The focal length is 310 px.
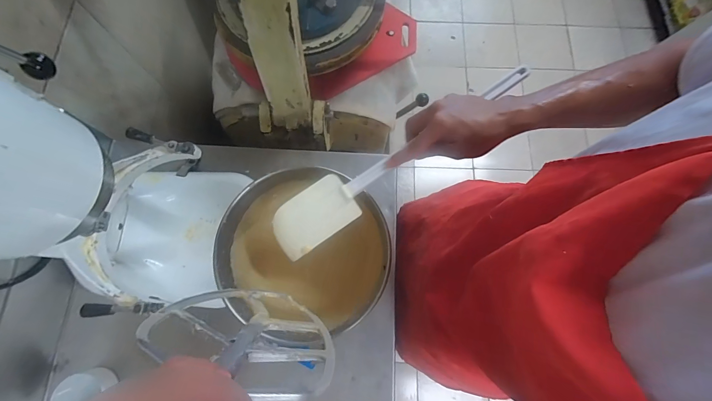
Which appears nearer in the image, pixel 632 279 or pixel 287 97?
pixel 632 279

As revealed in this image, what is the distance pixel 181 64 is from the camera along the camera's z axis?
1026 millimetres

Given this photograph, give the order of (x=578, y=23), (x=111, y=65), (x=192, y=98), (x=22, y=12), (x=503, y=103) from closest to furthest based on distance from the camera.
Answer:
(x=503, y=103) < (x=22, y=12) < (x=111, y=65) < (x=192, y=98) < (x=578, y=23)

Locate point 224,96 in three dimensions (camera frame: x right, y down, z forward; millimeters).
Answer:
(-364, -287, 861)

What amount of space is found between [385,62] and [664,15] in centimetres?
192.6

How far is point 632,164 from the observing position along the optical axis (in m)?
0.233

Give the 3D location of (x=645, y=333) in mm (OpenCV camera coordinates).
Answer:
(174, 80, 187)

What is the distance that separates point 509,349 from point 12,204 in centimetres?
43.3

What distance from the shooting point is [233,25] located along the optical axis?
2.206 ft

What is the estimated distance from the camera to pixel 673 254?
7.34 inches

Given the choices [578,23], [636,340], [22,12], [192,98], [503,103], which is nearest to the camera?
[636,340]

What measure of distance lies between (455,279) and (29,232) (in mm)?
439

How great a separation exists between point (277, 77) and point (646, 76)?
52.7 centimetres

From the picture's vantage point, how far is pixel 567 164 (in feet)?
0.986

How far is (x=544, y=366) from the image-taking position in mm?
232

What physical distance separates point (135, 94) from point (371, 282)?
2.619 ft

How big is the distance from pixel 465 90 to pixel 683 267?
1653 mm

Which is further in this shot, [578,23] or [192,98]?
[578,23]

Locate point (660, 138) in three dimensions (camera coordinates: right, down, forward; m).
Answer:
(0.223, -0.045, 0.228)

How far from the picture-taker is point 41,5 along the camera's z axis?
0.569 m

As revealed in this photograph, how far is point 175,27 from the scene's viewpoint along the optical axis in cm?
99.6

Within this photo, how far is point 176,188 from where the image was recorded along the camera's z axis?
2.083ft

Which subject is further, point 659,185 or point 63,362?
point 63,362
